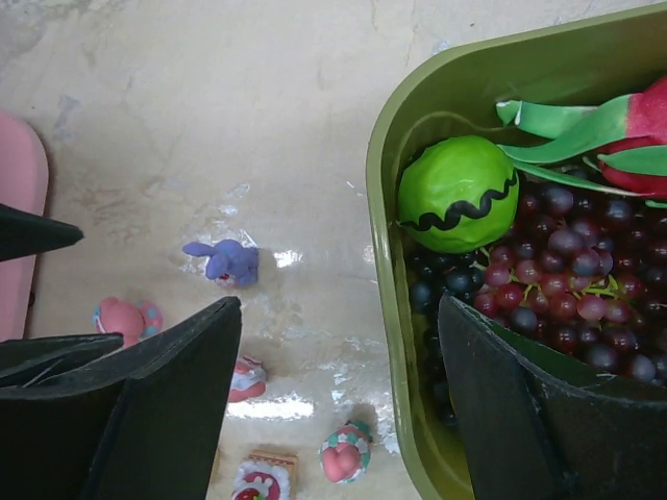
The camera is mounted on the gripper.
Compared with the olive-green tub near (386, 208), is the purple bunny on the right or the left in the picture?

Left

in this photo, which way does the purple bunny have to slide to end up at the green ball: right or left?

Right

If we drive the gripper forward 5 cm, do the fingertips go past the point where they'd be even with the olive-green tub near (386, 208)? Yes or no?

No

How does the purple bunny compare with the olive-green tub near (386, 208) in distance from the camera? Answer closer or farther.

Farther

